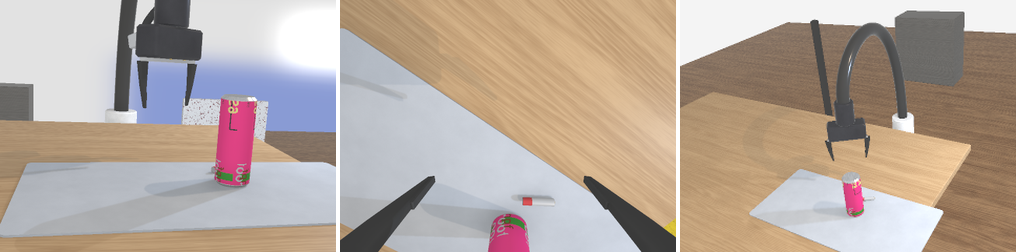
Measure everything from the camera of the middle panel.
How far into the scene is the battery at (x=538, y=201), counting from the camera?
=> 21.9 centimetres
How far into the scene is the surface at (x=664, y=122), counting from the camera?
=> 19.9 centimetres
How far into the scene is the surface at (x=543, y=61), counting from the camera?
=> 18.3 centimetres
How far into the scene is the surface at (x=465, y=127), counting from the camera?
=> 20.4 centimetres
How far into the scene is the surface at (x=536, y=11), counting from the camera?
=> 17.1 centimetres
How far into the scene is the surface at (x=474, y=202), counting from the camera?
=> 23.3 centimetres
